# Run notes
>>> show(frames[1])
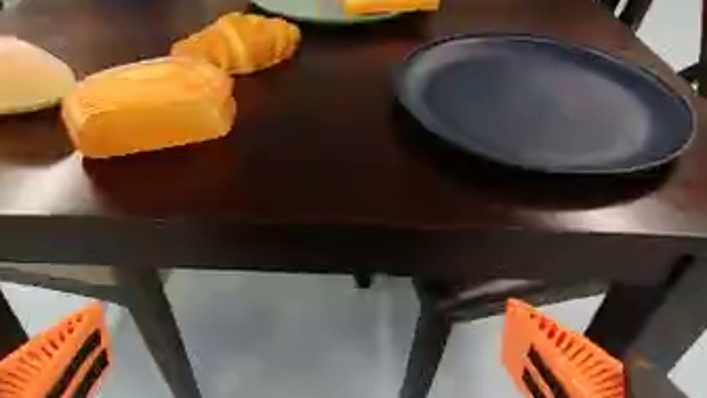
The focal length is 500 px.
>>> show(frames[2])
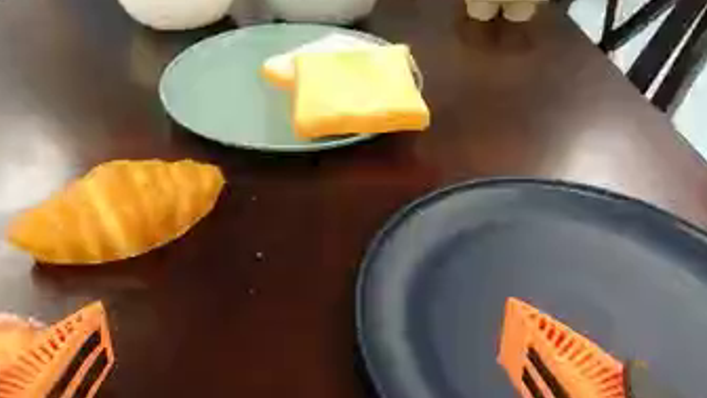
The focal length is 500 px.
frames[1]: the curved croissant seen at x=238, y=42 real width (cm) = 6.6
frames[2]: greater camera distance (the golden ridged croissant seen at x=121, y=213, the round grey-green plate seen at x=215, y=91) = round grey-green plate
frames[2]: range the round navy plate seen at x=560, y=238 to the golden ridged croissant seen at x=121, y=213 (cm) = 29.2
